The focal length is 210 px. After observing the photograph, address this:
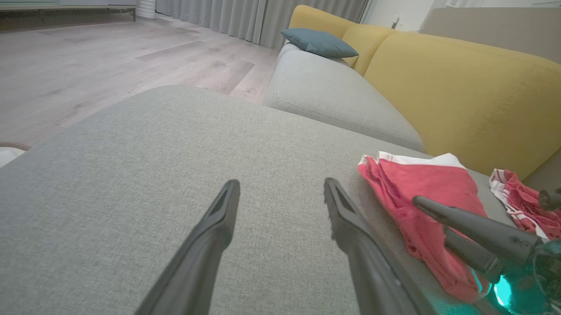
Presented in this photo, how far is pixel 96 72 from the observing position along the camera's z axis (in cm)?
116.6

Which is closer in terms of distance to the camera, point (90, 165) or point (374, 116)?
point (90, 165)

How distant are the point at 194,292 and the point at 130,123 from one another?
31.4 centimetres

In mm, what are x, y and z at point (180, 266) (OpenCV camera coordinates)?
(-29, 29, 62)

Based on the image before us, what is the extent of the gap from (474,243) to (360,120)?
555mm

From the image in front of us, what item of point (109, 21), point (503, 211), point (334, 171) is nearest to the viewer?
point (334, 171)

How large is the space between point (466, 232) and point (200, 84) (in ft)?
5.116

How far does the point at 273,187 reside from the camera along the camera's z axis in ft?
0.837

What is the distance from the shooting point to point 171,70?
1.485 metres

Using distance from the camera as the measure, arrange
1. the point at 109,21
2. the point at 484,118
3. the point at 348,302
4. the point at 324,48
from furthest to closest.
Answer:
the point at 109,21
the point at 324,48
the point at 484,118
the point at 348,302

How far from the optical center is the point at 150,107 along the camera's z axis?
34.3cm

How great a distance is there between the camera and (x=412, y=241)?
0.223 m

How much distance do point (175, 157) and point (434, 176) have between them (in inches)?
12.15

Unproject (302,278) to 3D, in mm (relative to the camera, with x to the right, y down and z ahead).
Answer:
(20, 98, 186)

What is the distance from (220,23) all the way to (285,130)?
3.780m

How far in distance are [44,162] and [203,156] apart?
0.162m

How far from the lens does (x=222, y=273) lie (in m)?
0.174

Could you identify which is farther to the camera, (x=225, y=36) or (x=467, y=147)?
(x=225, y=36)

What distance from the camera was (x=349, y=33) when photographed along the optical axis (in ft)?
7.494

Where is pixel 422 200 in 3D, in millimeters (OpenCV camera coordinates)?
(126, 29, 188)

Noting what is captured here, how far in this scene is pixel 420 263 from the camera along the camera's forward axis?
0.226 meters

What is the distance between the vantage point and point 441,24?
135.2 centimetres

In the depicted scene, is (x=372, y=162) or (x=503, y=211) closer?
(x=372, y=162)
